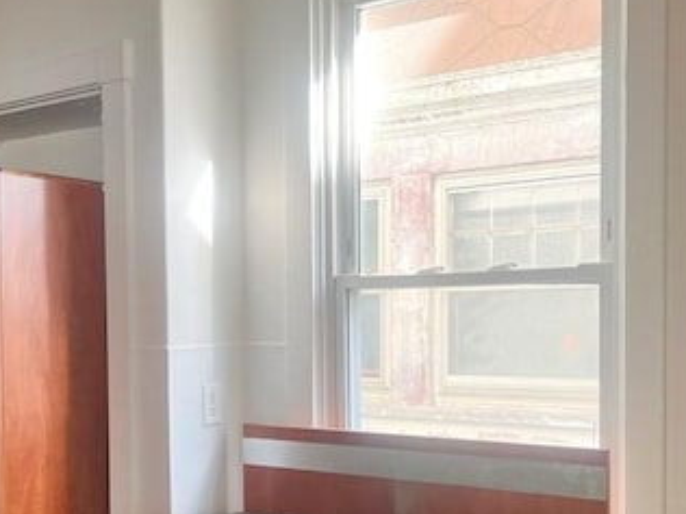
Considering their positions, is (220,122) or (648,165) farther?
(220,122)

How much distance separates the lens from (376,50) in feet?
8.59

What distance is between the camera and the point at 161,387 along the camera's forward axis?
2470mm

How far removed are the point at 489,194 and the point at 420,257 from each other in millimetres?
232

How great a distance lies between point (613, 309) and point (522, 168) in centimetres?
39

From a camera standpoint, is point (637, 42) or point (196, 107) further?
point (196, 107)

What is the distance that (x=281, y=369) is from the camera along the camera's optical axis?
103 inches

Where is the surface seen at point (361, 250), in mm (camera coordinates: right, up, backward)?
(46, 15, -2597)

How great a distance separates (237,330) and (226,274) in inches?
6.0

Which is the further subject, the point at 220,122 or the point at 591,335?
the point at 220,122

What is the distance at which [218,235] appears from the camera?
263 cm

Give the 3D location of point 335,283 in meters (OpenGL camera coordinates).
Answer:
(-0.02, -0.07, -2.59)

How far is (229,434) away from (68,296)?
0.55 m

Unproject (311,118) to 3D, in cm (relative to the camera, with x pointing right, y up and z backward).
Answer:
(-8, 35, -259)

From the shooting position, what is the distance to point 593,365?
222 centimetres

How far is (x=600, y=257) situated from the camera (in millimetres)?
2216

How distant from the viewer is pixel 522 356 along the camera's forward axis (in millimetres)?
2318

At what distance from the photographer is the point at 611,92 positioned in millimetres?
2215

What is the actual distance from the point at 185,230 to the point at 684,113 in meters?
1.19

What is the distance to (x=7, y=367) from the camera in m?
2.35

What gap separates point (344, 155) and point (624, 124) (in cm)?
75
